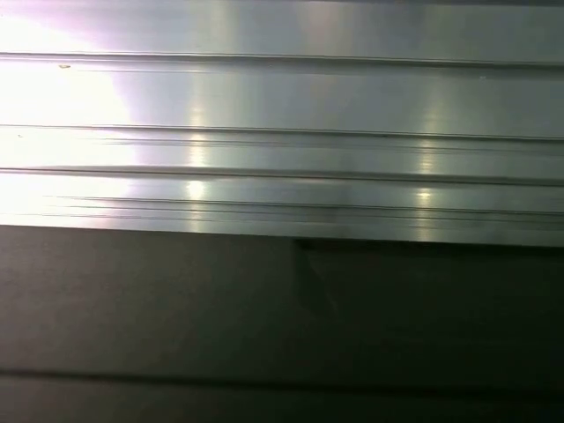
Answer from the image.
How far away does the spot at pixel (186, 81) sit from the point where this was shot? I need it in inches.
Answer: The spot at pixel (186, 81) sits about 7.6 in away.
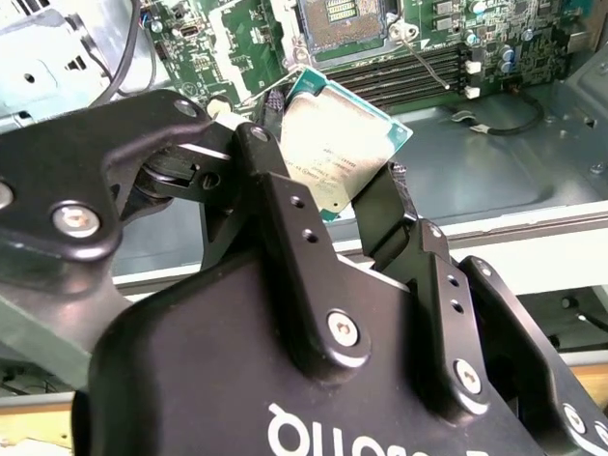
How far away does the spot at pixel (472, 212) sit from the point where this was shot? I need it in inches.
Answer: The spot at pixel (472, 212) sits about 9.0 in away.
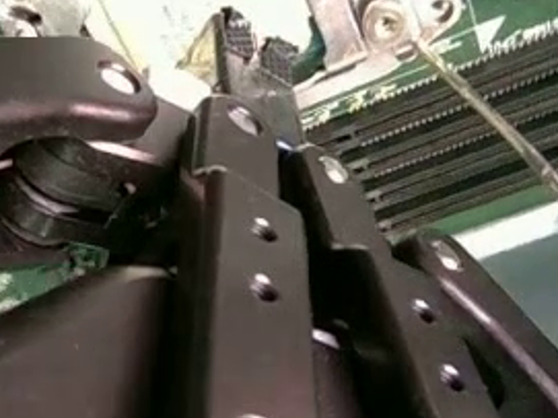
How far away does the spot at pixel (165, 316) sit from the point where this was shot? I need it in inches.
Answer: The spot at pixel (165, 316) sits about 3.5 in away.
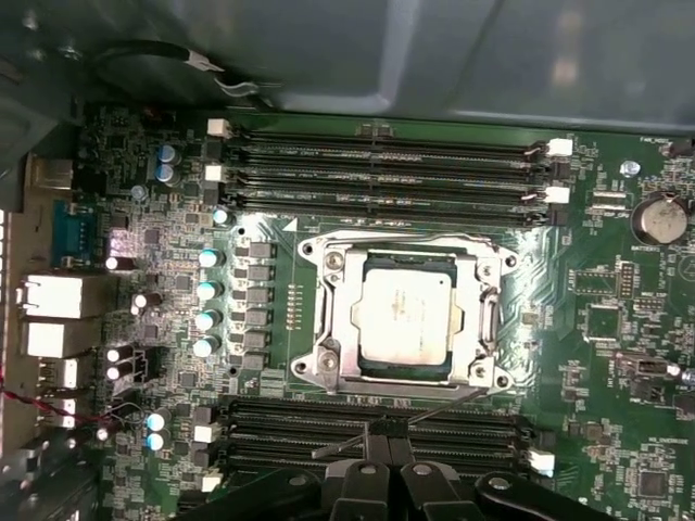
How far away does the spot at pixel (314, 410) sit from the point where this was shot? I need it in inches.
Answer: The spot at pixel (314, 410) sits about 7.9 in away.
